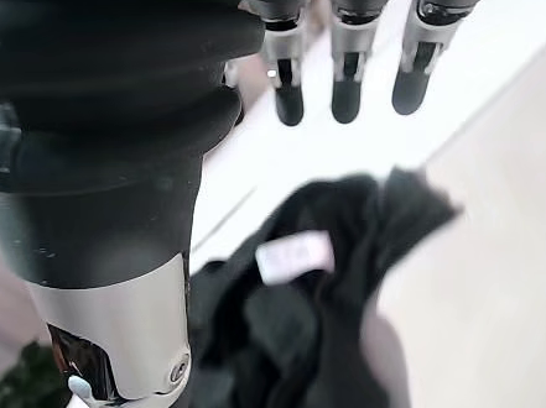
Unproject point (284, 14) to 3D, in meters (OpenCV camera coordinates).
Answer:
(0.004, -0.056, 0.118)

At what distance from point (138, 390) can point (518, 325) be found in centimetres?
23.9

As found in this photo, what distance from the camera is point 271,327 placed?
0.309 m

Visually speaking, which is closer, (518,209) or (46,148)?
(46,148)

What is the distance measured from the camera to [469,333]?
25.6 cm

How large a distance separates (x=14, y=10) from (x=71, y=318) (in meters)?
0.051

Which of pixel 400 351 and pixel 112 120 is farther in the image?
pixel 400 351

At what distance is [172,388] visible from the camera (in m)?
0.094

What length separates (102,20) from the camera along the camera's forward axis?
0.044 metres

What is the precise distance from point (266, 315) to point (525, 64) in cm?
38.0

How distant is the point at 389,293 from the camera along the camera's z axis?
0.334m

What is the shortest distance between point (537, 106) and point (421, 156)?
0.119 meters

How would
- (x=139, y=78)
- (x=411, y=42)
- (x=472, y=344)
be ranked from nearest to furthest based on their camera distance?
(x=139, y=78) → (x=411, y=42) → (x=472, y=344)

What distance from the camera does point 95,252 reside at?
0.207 feet

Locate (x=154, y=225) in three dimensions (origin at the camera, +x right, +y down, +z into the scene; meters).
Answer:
(-0.020, 0.004, 0.066)

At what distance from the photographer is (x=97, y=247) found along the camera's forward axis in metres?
0.063

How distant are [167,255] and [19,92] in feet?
0.116

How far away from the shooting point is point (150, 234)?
66 mm

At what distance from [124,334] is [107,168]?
3.8 centimetres

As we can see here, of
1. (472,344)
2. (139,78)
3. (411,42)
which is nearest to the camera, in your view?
(139,78)

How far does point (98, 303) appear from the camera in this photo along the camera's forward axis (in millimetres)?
70

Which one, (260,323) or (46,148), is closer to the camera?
(46,148)

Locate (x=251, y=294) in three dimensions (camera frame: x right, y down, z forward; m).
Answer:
(-0.017, 0.078, 0.335)
